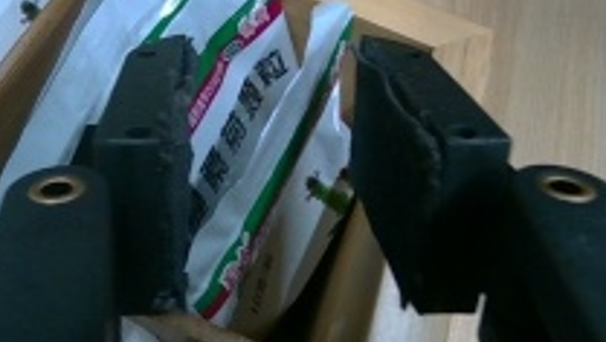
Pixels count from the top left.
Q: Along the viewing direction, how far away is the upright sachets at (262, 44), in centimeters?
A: 12.2 centimeters.
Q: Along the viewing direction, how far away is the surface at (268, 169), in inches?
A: 3.9 inches.
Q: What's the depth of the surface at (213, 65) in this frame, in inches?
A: 4.5 inches.
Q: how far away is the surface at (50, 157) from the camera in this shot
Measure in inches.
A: 3.6 inches.
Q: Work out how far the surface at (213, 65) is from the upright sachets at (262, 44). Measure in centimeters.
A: 1.3 centimeters.
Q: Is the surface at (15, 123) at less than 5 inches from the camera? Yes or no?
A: Yes.
